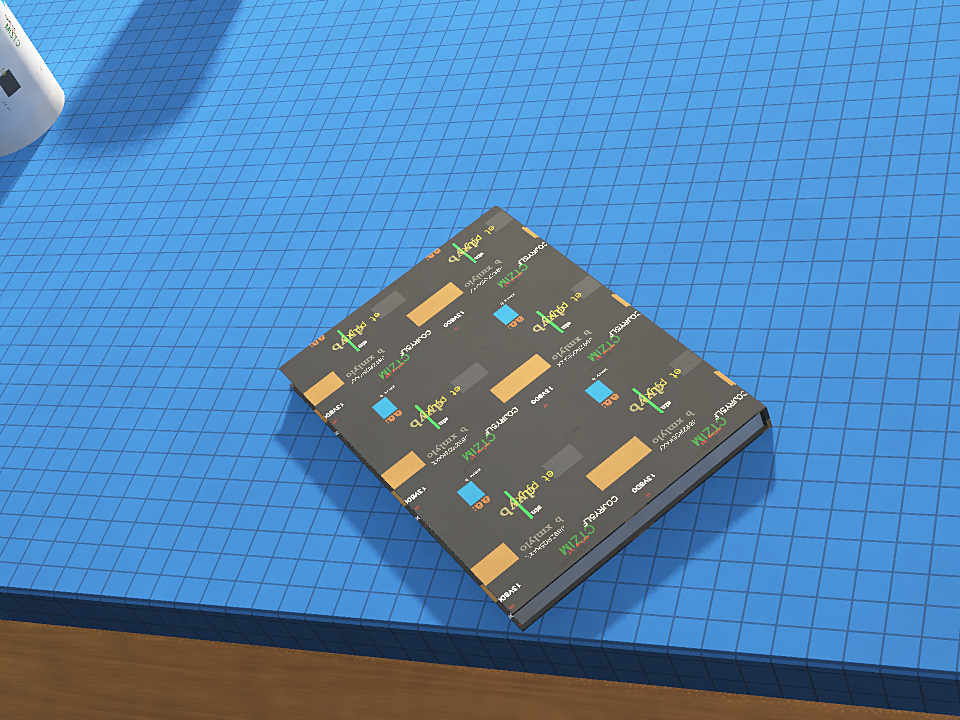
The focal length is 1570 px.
[request] Find the depth of the spot at pixel (204,375). Reply in plain English.
[reply] Its depth is about 73.4 cm.
[request] In terms of depth, which comes first from the camera: the spot at pixel (543,254) or the spot at pixel (597,485)? Reply in plain English.
[reply] The spot at pixel (597,485) is nearer the lens.
[request] Tell me how far it is between the book at (522,410) and the spot at pixel (442,394). Reply in plain English.
[reply] Best guess: 3.9 cm.
